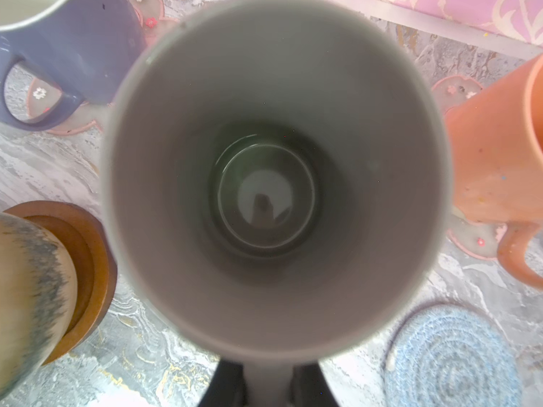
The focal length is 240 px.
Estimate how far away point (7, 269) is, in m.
0.118
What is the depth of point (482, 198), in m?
0.154
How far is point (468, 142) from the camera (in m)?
0.151
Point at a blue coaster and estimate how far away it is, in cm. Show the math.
Position in the image: (450, 359)
Endpoints: (387, 355), (512, 355)
Span in pixels = 512 - 387 = 125 px
True span ≈ 9.8 cm
Depth = focal length · true span / span in pixels = 240 · 9.8 / 125 = 18.8 cm
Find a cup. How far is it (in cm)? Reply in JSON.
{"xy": [531, 131], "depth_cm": 11.7}
